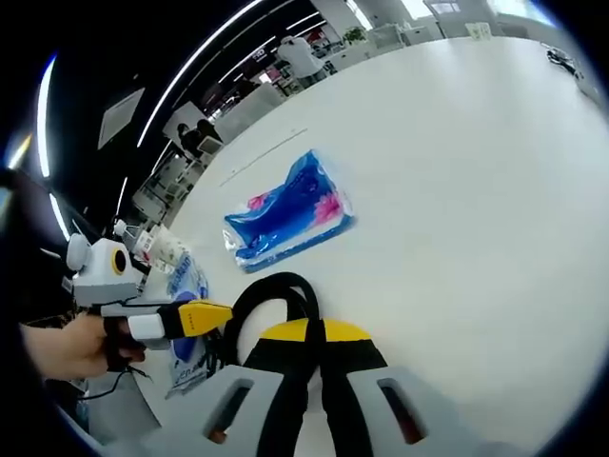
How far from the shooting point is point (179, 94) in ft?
10.838

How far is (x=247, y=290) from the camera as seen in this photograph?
0.171m

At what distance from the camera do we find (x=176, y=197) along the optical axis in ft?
13.244

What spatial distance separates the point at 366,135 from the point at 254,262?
19.9 cm

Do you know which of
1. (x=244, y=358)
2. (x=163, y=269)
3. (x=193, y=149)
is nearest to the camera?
(x=244, y=358)

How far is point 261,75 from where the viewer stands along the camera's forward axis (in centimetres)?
244.4

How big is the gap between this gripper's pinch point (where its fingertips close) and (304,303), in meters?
0.022

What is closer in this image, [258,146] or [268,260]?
[268,260]

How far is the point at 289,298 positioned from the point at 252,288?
0.042 meters

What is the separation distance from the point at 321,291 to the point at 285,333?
59mm

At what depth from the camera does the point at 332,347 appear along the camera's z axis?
75 mm

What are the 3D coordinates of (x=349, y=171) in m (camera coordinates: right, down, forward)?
(0.038, -0.063, 0.201)

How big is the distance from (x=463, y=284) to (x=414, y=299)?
3.1 centimetres

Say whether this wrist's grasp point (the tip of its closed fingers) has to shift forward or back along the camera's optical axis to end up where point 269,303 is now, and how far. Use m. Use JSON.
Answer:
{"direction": "forward", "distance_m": 0.032}

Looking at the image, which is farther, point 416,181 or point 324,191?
point 324,191

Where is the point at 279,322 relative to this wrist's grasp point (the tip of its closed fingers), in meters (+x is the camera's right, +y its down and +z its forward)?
(-0.038, 0.016, 0.017)

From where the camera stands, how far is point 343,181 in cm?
19.7

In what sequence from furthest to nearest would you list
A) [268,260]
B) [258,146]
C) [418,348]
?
[258,146] > [268,260] > [418,348]

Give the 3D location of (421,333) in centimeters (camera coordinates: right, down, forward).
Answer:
(5.7, 5.4, 8.6)

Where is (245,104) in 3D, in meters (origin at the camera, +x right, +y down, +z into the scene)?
(-0.390, -0.733, 0.936)

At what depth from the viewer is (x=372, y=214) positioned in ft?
0.499

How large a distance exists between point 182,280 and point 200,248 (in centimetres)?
7.5

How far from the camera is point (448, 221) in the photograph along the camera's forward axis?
11.1 cm

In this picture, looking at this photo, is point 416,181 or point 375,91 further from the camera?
point 375,91

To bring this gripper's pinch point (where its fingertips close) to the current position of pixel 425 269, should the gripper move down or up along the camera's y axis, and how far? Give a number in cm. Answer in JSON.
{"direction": "up", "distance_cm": 3.3}

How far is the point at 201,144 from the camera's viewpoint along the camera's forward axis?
2.563m

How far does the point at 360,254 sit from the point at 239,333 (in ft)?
0.424
